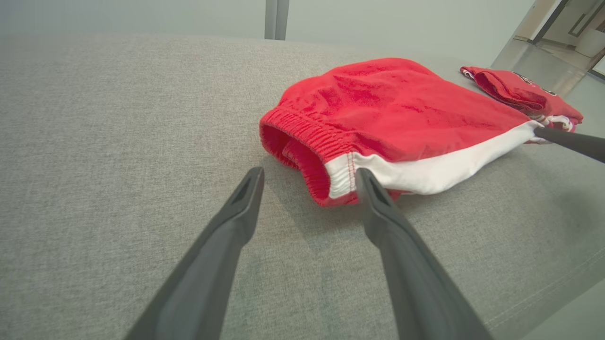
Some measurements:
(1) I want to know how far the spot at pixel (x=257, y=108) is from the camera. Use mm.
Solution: 238mm
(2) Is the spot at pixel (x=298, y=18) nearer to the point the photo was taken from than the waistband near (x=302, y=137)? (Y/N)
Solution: N
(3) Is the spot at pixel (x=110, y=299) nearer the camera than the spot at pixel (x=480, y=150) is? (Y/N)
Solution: Y
